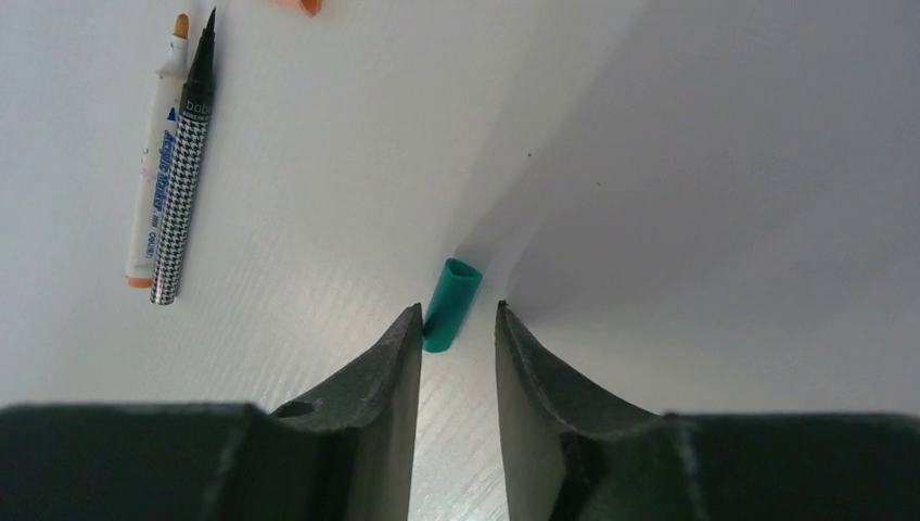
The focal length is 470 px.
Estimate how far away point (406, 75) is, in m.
0.140
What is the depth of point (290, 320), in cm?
18.4
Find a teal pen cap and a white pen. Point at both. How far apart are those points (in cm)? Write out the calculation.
Teal pen cap: pixel (461, 277), depth ≈ 14.7 cm
White pen: pixel (164, 113), depth ≈ 16.6 cm
Gap across the image ≈ 12.2 cm
Depth gap = 16.6 − 14.7 = 1.9 cm
Total distance = √(gap across the image² + depth gap²) = √(12.2² + 1.9²) = 12.3 cm
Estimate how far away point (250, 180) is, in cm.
17.1
